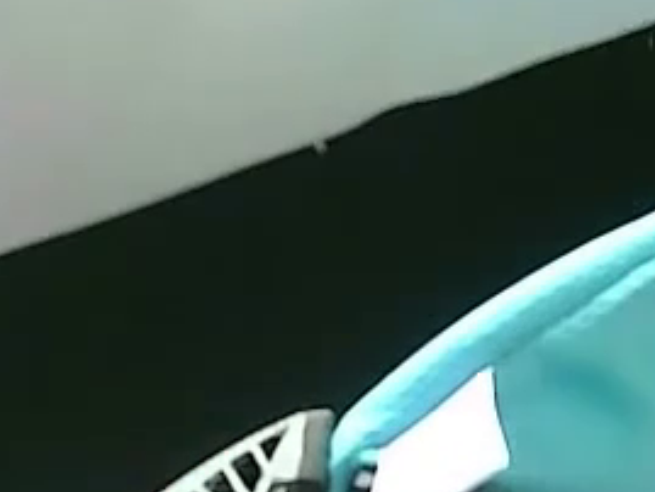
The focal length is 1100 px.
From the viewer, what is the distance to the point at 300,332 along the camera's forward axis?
56.7 centimetres

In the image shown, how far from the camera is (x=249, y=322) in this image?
23.15 inches

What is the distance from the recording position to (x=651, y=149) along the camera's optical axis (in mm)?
546

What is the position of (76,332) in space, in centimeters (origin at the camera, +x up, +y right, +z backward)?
(-4.9, -14.1, -64.1)

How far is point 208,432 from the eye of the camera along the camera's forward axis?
1.800 ft

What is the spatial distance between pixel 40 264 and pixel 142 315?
0.107 meters

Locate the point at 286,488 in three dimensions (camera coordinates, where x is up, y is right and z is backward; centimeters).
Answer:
(-2.7, -0.5, -12.0)

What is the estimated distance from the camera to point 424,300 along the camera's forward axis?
1.789 ft

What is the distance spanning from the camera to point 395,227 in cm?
58.8

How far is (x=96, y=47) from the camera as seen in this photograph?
56.7cm

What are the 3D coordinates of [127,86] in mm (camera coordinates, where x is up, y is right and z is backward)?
(82, -102, -585)

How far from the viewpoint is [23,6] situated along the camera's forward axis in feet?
1.801

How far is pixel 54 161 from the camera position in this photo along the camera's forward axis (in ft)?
2.034
